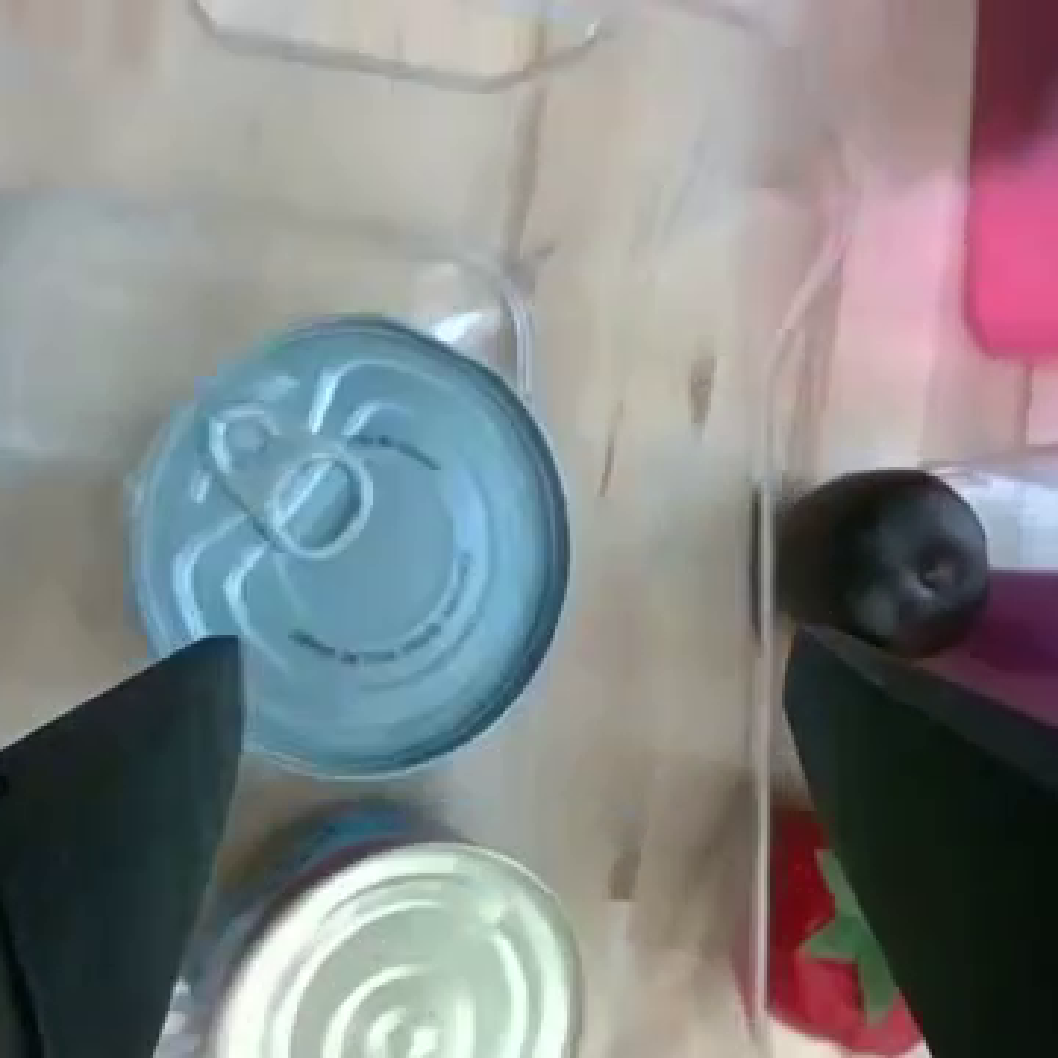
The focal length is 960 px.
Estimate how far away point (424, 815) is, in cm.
25.4
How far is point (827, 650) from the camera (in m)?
0.099
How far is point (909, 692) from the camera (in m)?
0.088
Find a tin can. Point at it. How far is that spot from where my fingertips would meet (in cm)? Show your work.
Where the fingertips would meet: pixel (542, 687), depth ≈ 10.9 cm
Tin can: pixel (351, 518), depth ≈ 17.9 cm
Ahead = object depth − fingertip depth = 17.9 − 10.9 = 7.0 cm
Right of the fingertips ≈ -2.9 cm
Down from the fingertips ≈ -2.0 cm
Total distance = √(ahead² + right² + down²) = √(7.0² + (-2.9)² + (-2.0)²) = 7.8 cm
